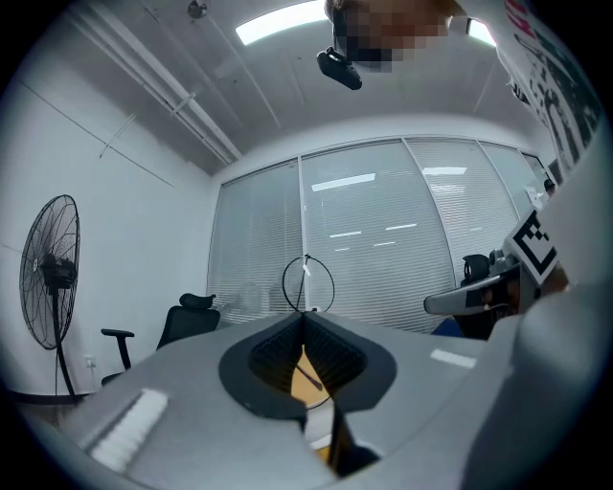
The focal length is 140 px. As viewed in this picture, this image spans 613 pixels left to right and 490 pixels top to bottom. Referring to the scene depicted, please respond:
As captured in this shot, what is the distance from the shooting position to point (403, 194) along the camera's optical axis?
39.75 inches

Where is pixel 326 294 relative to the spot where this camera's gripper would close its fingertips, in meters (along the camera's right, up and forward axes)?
(0.165, -0.319, 0.894)

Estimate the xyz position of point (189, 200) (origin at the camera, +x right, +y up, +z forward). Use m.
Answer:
(-1.329, 0.502, 1.411)

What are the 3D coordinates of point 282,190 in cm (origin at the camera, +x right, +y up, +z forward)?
(-19.9, 51.9, 137.8)

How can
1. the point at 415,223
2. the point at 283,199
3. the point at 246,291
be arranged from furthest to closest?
the point at 283,199 → the point at 246,291 → the point at 415,223

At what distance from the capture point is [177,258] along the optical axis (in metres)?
1.18

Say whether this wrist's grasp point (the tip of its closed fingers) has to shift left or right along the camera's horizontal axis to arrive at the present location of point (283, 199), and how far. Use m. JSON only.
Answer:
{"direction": "left", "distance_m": 0.182}

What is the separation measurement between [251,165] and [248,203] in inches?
22.85

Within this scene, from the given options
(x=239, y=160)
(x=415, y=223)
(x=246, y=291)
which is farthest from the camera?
(x=239, y=160)

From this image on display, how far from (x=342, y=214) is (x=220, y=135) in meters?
1.71

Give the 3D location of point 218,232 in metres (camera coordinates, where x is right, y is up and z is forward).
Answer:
(-0.940, 0.124, 1.498)

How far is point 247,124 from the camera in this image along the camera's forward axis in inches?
73.37

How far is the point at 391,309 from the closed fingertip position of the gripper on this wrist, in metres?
1.03

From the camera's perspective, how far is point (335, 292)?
0.99 metres

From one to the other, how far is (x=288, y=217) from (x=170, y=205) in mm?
1287

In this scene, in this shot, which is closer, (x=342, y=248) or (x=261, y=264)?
(x=342, y=248)

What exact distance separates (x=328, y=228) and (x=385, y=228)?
44.3cm

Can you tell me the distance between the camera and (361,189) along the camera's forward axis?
1.13 metres

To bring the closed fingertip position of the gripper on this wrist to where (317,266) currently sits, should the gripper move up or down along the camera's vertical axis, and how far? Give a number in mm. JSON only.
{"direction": "down", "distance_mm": 125}

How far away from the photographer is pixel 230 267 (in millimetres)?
1327

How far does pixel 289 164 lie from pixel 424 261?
5.063 feet

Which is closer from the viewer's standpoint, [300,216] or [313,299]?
[313,299]

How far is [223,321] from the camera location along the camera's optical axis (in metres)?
1.20

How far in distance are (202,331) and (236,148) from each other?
2.09 m

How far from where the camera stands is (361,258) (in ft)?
3.26

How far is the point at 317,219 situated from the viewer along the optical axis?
1.18 meters
